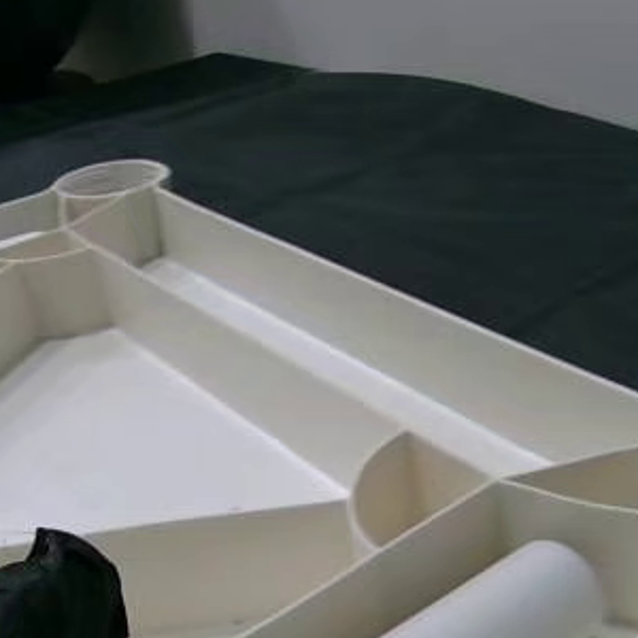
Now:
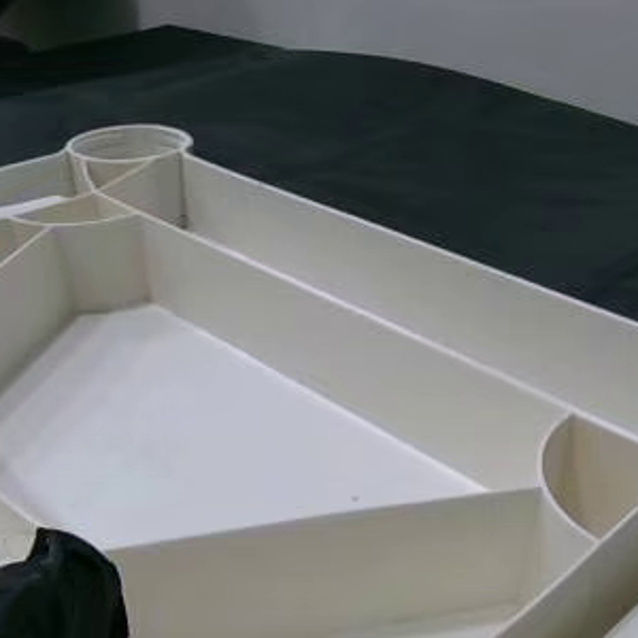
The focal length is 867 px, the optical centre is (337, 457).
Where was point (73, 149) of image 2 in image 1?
[59, 187]
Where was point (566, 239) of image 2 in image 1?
[526, 254]
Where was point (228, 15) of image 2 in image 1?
[270, 41]
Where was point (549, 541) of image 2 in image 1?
[353, 548]
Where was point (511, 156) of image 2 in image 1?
[504, 170]
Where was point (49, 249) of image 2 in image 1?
[13, 284]
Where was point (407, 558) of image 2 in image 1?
[231, 568]
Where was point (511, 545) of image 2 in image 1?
[331, 558]
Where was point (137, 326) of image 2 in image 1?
[92, 350]
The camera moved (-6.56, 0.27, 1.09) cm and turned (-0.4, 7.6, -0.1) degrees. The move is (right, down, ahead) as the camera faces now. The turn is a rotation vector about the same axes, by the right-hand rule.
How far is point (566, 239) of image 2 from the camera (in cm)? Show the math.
Match in image 1: (526, 254)
Lens distortion: small
Without the rotation = (526, 254) rotated by (0.4, -7.6, 0.1) degrees = (409, 252)
Parallax in x = 409 - 566 = -157 px
Pixels from centre = 409 - 337 = 72 px
Depth = (focal length * move right - pixels from centre * move ahead) / parallax = (867 * (-6.56) - 72 * 1.09) / (-157) = (-5687.52 - 78.48) / (-157) = -5766 / (-157) = 36.7 cm
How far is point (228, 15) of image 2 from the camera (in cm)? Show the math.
Match in image 1: (270, 41)
Lens distortion: small
Without the rotation = (270, 41) rotated by (0.4, -7.6, 0.1) degrees = (153, 25)
Parallax in x = 153 - 228 = -75 px
Pixels from centre = 153 - 337 = -184 px
Depth = (focal length * move right - pixels from centre * move ahead) / parallax = (867 * (-6.56) - (-184) * 1.09) / (-75) = (-5687.52 - (-200.56)) / (-75) = -5486.96 / (-75) = 73.2 cm
